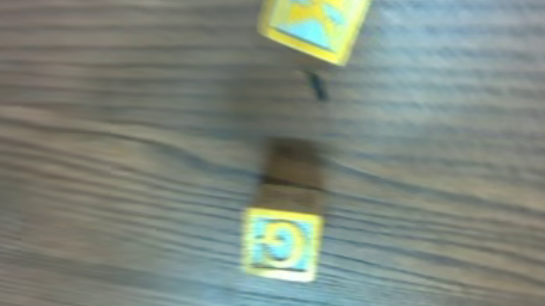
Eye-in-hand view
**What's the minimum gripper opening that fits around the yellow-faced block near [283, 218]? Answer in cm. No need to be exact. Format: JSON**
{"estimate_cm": 3}

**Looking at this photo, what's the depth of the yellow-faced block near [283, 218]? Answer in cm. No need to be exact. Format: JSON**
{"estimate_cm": 18}

